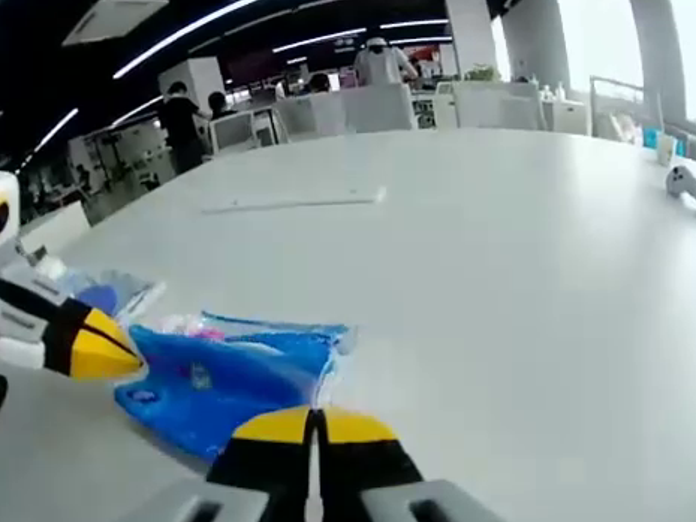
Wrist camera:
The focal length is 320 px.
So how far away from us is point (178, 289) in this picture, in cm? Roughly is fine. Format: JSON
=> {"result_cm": 28}
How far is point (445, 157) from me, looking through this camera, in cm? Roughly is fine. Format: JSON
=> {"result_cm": 54}
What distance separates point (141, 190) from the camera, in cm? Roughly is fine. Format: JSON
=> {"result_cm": 416}
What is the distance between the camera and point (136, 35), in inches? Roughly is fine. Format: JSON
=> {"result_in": 109}
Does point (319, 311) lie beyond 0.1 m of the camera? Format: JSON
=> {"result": true}
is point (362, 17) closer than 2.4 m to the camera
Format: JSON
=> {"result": false}
